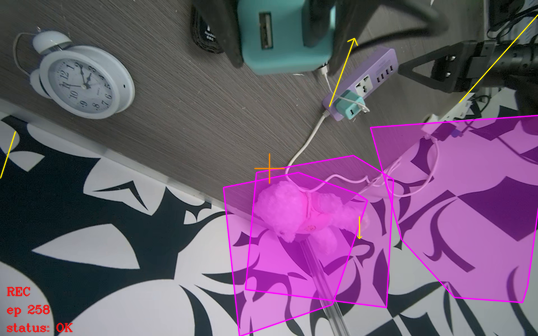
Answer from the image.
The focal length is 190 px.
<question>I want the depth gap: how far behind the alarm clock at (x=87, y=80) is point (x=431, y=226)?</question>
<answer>It's 26.1 cm farther away.</answer>
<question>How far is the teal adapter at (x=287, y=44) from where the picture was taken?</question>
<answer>Approximately 7.7 cm.</answer>
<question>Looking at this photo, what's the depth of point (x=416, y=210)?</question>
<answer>Somewhere near 55.0 cm.</answer>
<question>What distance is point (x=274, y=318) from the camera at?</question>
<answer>43.0 cm.</answer>
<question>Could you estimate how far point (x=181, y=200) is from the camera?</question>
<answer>It's about 44.4 cm away.</answer>
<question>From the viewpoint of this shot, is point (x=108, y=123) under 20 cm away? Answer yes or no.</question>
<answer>No</answer>
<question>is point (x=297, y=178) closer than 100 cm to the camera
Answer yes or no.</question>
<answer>Yes</answer>
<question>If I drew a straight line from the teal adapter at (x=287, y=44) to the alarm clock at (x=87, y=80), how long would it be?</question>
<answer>31.3 cm</answer>
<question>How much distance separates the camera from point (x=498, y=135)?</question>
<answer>50.9 cm or so.</answer>
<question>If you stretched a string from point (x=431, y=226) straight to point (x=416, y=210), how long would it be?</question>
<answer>About 5.4 cm, straight-line.</answer>
